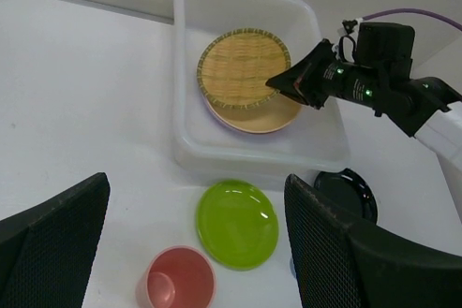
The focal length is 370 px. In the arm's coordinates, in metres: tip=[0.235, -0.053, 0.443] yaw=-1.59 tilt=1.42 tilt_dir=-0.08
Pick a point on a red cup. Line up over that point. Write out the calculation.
Red cup: at (176, 285)
Spot straight below the gripper: (88, 297)
Offset right in the picture ≈ 0.112 m
Offset up in the picture ≈ 0.018 m
Picture right, in the arm's axes = (cos(yaw), sin(yaw)) = (cos(-1.59), sin(-1.59)) = (-0.019, -1.000)
Picture up, in the arm's axes = (-sin(yaw), cos(yaw)) = (1.000, -0.019)
Move = offset right × picture right + offset up × picture up = 0.112 × (-0.019, -1.000) + 0.018 × (1.000, -0.019) = (0.016, -0.112) m
New position = tip + move = (0.235, -0.053) + (0.016, -0.112) = (0.251, -0.165) m
Length of the move = √(0.016² + (-0.112)²) = 0.113 m
Lined up before moving (within 0.02 m)? 0.113 ≥ 0.02, so no
